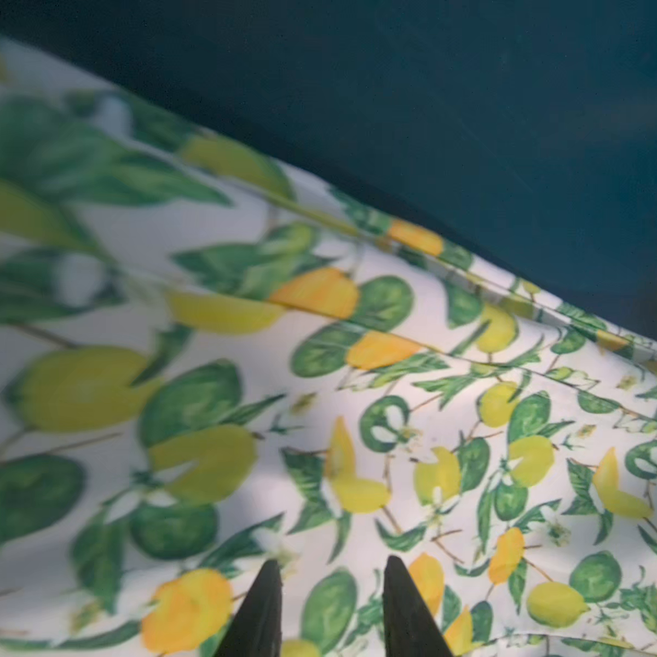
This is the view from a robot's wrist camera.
the lemon cloth at (159, 370) side relative to gripper (left/right) ... left
Image vertical correction to aim the jaws at the lemon cloth at (159, 370) ... up
